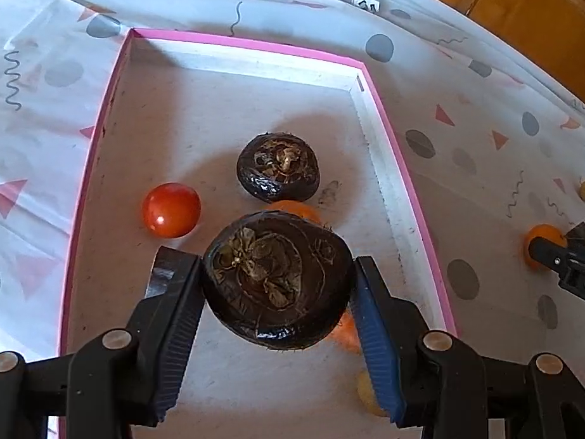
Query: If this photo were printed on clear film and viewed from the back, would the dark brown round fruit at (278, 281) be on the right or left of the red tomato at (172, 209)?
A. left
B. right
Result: A.
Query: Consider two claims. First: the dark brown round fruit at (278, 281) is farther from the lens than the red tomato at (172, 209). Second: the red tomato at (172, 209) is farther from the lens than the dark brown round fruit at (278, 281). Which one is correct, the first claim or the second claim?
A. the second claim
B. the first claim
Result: A.
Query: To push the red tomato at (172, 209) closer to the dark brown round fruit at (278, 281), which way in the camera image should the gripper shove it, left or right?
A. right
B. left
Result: A.
